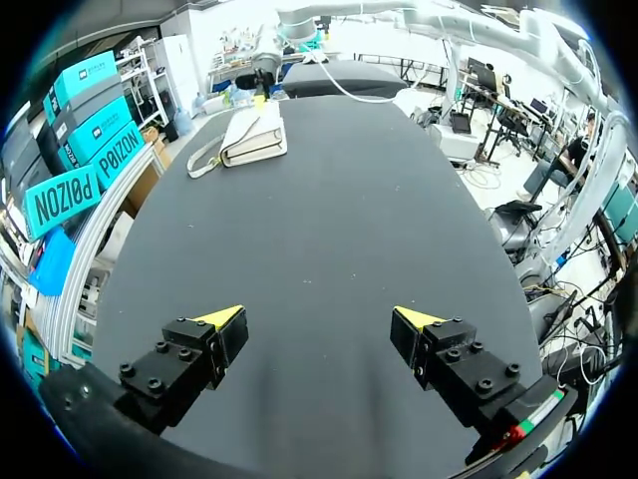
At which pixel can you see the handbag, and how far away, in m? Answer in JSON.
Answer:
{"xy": [254, 135], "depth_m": 0.366}

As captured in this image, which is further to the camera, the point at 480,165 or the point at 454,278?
the point at 480,165

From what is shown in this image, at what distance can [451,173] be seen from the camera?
350 mm

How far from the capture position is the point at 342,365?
180mm

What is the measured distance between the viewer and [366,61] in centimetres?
351.6

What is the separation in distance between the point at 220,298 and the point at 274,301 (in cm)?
7.0

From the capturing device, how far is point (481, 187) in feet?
4.878

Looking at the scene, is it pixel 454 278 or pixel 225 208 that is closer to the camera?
pixel 454 278

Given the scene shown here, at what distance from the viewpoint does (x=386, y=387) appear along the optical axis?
16.1 cm

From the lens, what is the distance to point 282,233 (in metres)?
0.284

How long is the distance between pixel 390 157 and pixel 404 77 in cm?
540.2

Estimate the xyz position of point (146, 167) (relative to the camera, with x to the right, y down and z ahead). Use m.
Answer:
(-0.797, -0.326, 0.691)

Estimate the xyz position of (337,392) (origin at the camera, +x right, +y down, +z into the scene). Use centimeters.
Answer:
(1.8, 14.9, 16.3)

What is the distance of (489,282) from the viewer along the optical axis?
0.212 m

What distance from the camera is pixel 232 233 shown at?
29.0cm

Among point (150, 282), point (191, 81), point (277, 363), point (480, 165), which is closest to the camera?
point (277, 363)

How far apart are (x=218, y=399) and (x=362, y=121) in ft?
2.076

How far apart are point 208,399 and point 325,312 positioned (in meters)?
0.169
